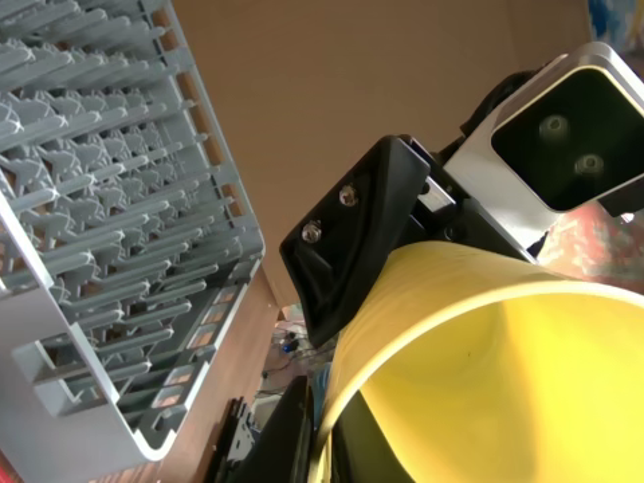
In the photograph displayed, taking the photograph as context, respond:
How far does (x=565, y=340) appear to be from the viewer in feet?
0.349

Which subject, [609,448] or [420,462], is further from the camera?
[420,462]

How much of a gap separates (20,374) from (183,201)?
0.382 meters

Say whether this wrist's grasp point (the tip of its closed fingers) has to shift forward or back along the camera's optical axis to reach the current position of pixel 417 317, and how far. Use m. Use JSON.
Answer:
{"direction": "back", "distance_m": 0.021}

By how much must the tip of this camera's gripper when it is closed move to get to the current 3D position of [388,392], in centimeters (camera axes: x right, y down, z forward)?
(2.2, 1.6, 4.8)

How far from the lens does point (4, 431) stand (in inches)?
12.31

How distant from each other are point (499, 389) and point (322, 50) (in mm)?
836

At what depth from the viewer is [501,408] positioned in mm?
125

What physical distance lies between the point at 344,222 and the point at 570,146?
8.3 cm

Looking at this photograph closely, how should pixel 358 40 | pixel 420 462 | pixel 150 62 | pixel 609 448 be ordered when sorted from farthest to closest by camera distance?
pixel 358 40 > pixel 150 62 > pixel 420 462 > pixel 609 448

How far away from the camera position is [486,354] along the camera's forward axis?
134mm

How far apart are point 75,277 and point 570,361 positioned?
1.428 ft

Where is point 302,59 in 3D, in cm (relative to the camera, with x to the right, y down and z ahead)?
(-3.8, -36.0, 85.9)

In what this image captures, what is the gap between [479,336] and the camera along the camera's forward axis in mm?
134

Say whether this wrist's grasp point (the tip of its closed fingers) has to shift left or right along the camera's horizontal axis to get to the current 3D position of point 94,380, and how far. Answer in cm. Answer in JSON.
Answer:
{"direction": "left", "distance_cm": 16.0}

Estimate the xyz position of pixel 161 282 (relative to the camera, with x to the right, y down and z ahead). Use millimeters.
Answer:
(-202, 51, 548)

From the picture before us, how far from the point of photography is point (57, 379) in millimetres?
302

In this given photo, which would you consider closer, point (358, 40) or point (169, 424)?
point (169, 424)

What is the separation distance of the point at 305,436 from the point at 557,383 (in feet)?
0.256

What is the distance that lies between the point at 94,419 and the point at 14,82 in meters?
0.305

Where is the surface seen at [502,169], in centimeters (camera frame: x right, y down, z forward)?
(7.0, -2.8, 16.7)

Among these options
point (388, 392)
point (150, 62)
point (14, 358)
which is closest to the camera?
point (388, 392)

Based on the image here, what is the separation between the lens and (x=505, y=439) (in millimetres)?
120

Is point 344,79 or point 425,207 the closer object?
point 425,207

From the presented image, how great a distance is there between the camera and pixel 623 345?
0.290 ft

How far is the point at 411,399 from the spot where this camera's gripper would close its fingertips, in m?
0.057

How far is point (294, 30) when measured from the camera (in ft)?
2.768
